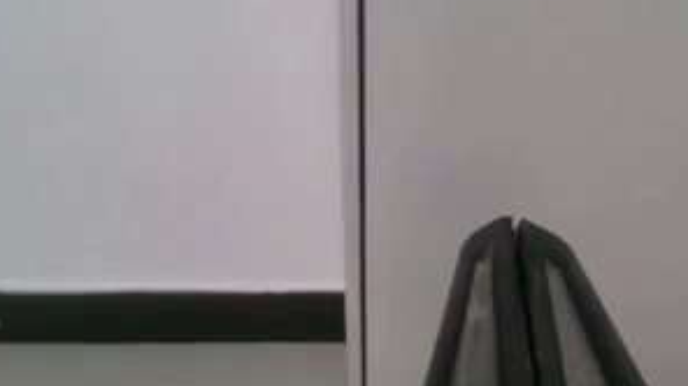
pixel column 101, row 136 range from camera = 81.4 centimetres.
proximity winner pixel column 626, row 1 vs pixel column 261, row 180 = Pixel column 626, row 1.
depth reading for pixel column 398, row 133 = 44.5 centimetres.
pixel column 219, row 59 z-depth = 76.3 centimetres.
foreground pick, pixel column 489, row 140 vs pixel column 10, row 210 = Pixel column 489, row 140.
